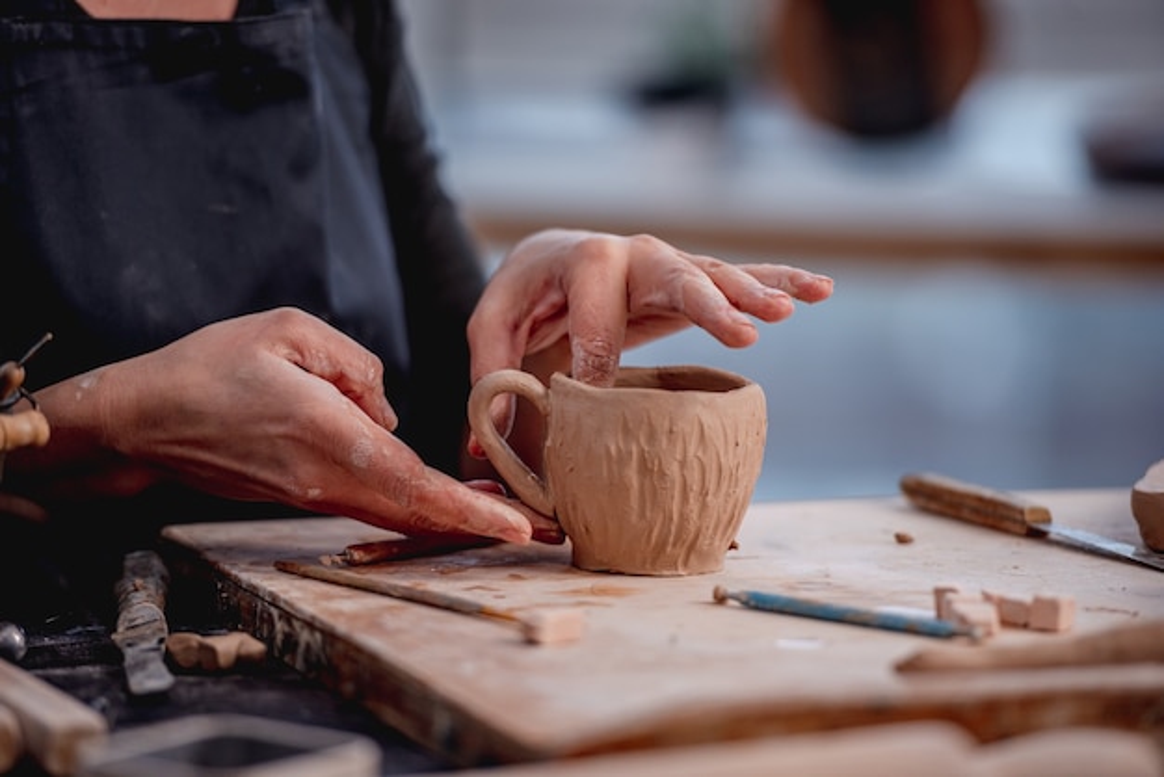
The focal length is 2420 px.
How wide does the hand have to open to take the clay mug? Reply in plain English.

Somewhere near 108 millimeters.

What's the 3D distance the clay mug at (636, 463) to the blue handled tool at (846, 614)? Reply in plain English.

They're about 108 millimeters apart.

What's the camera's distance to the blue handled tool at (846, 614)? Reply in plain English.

834 millimeters from the camera.

